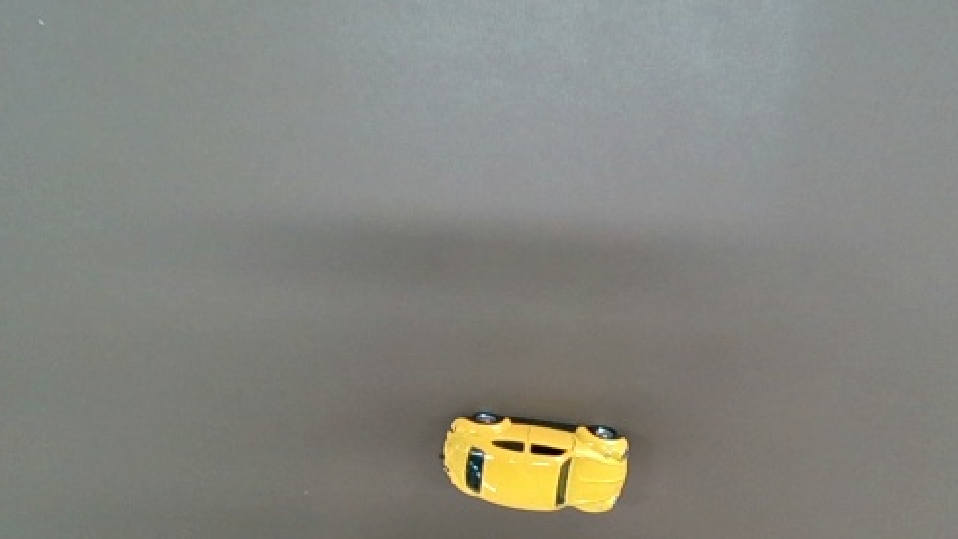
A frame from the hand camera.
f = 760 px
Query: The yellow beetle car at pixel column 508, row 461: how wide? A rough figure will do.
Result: roughly 2 in
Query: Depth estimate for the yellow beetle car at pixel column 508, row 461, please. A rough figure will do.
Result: roughly 16 in
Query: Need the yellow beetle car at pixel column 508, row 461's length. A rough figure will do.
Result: roughly 4 in
